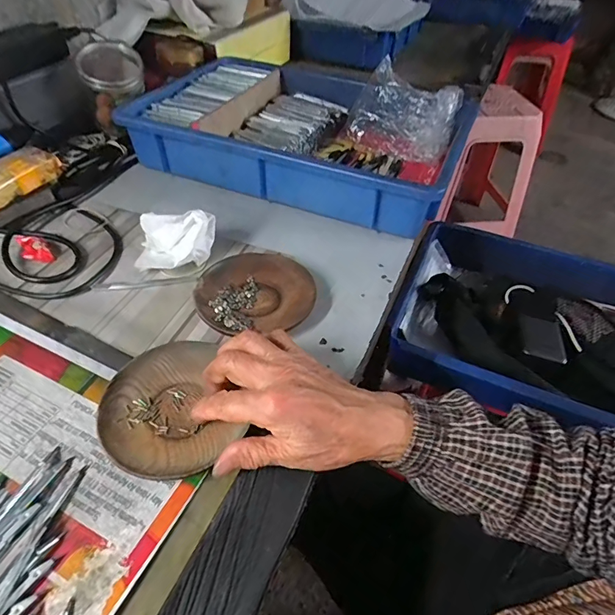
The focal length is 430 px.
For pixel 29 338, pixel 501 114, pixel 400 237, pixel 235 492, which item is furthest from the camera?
pixel 501 114

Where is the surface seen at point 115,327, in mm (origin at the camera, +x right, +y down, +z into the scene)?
(-180, 19, 402)

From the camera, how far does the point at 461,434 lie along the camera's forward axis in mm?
293

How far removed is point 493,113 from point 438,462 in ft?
4.341

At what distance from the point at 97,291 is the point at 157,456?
0.206 metres

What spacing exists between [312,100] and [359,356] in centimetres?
50.0

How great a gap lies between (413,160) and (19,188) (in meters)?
0.512

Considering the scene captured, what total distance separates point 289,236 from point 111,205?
0.760 ft

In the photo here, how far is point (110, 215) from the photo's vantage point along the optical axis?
531 mm

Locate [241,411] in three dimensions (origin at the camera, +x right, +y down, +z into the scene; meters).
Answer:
(-0.044, 0.069, 0.283)

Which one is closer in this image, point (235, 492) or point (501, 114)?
point (235, 492)

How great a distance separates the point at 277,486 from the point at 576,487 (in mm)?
206

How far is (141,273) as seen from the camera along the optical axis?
0.452 metres

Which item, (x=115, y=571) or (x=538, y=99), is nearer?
(x=115, y=571)

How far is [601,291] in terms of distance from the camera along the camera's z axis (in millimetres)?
654

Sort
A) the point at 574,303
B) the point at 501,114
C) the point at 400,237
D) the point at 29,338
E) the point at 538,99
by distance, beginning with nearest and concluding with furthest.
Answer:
the point at 29,338, the point at 400,237, the point at 574,303, the point at 501,114, the point at 538,99

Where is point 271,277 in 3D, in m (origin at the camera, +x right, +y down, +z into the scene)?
(-0.037, -0.031, 0.449)

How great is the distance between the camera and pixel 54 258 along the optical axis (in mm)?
462

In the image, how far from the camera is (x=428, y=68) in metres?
1.007

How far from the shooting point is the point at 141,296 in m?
0.431

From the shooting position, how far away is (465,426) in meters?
0.295

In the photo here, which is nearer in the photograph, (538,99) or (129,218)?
(129,218)

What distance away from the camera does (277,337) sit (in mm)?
335
